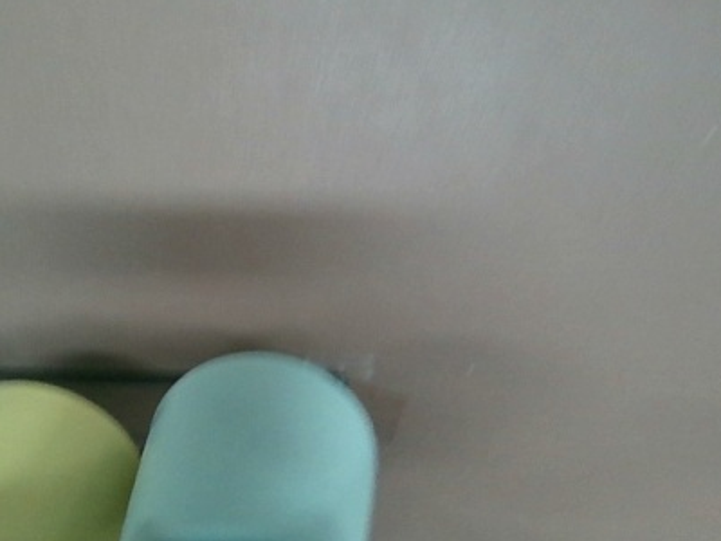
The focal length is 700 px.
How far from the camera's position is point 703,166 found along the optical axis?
0.301 meters

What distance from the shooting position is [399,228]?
0.973ft

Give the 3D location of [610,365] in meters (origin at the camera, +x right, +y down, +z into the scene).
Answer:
(0.110, 0.042, 0.314)

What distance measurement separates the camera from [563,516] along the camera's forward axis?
0.326 meters

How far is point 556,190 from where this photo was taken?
298 mm

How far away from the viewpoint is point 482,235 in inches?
11.80

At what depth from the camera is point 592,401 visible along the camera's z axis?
0.316 metres

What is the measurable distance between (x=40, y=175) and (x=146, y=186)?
44mm

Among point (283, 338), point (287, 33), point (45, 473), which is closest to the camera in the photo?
point (45, 473)

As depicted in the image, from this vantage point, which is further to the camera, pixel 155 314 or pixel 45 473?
pixel 155 314

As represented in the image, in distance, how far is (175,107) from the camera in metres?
0.282

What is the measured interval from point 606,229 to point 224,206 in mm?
161

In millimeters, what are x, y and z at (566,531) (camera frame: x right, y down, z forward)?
(97, 123, 327)

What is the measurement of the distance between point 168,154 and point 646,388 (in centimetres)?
23.2

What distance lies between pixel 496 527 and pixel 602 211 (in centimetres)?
15.2

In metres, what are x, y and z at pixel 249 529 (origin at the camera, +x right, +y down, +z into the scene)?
(-0.025, 0.058, 0.152)

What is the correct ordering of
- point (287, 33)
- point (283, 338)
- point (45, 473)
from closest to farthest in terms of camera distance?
point (45, 473) → point (287, 33) → point (283, 338)

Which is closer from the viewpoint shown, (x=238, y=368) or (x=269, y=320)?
(x=238, y=368)

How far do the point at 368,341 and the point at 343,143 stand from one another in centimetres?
8.5

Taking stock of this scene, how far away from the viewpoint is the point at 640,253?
12.03 inches

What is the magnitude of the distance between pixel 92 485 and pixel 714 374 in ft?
0.874

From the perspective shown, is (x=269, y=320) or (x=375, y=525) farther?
(x=375, y=525)

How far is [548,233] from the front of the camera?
0.301 metres
